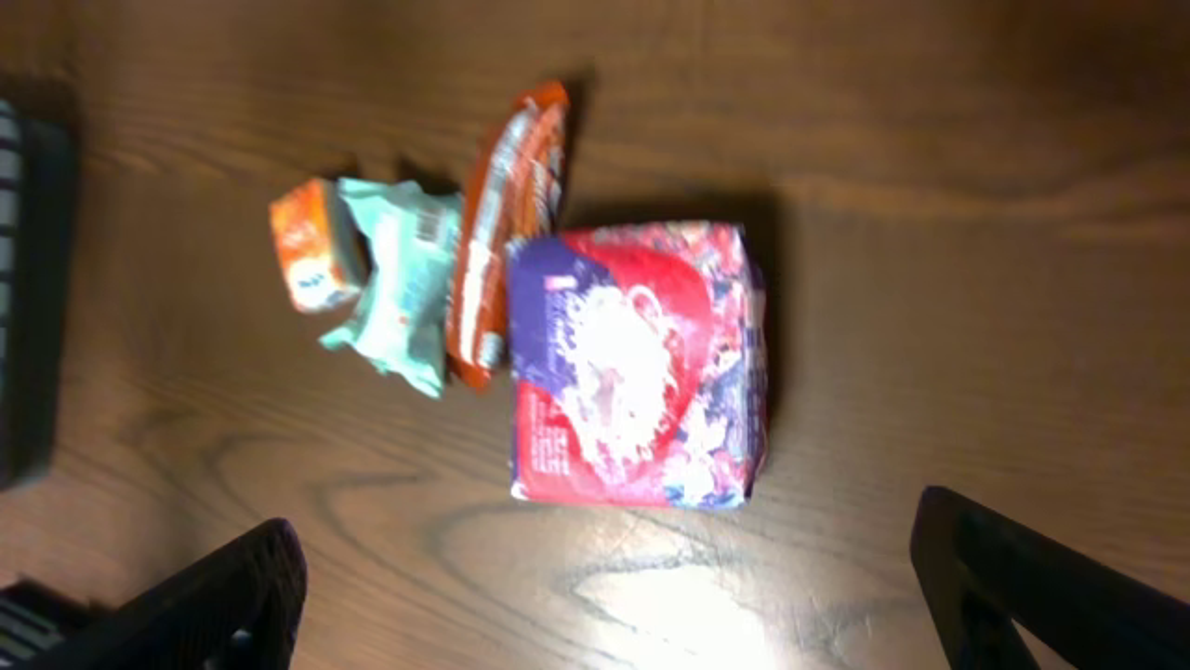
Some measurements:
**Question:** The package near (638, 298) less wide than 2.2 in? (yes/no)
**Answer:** No.

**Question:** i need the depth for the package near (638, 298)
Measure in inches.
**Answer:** Roughly 10.8 in.

